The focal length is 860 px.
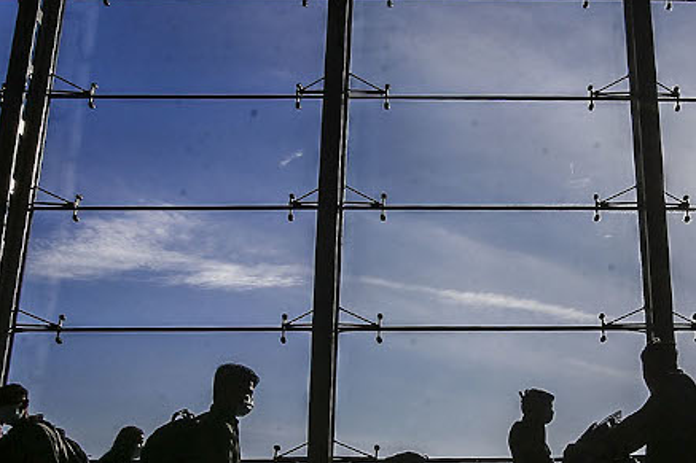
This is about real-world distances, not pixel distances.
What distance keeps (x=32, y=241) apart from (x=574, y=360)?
480 centimetres

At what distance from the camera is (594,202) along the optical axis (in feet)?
24.5

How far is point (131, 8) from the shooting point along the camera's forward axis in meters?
9.04

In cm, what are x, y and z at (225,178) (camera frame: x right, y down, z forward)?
(-104, -44, 805)

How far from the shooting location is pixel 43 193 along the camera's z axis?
818cm

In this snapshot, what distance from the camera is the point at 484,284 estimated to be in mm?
7562

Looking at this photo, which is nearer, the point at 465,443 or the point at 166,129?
the point at 465,443

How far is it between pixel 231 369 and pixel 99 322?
412 centimetres

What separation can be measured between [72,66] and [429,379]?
439 centimetres

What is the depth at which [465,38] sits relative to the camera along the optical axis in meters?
8.55

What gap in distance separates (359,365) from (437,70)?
290 cm

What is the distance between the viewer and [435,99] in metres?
8.14

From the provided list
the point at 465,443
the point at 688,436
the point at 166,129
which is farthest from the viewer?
the point at 166,129

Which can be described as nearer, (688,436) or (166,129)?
(688,436)

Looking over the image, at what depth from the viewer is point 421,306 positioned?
293 inches

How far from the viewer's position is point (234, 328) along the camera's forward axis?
7.54 meters

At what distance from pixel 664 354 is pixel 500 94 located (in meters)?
4.96

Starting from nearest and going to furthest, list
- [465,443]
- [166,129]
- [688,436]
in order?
1. [688,436]
2. [465,443]
3. [166,129]

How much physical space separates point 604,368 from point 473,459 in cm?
138

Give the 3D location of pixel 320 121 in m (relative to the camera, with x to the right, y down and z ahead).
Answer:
(-0.20, -0.96, 8.05)

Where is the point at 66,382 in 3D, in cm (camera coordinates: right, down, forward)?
(-234, 131, 766)

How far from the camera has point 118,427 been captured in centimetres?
690
